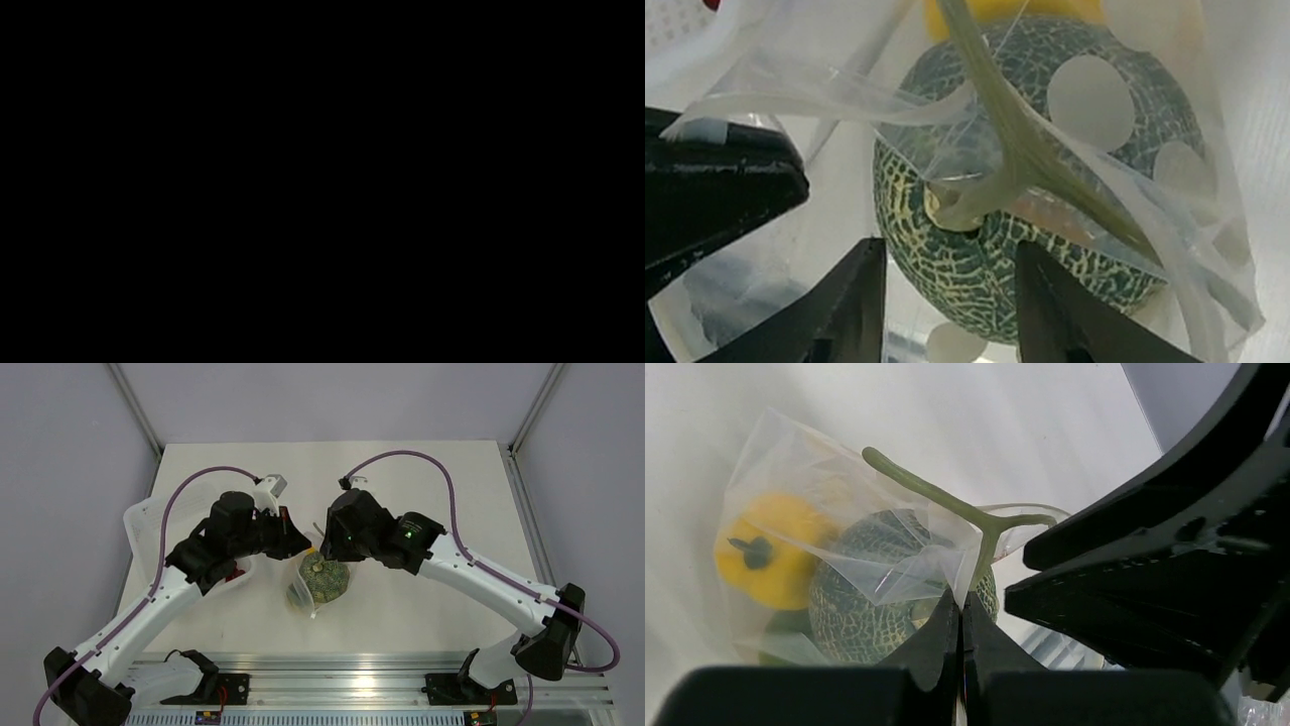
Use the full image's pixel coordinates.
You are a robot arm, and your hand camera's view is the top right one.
hand lateral shift for the green fruit at (x=1044, y=182) - 0.02 m right
the green fruit at (x=1044, y=182) distance to camera - 0.16 m
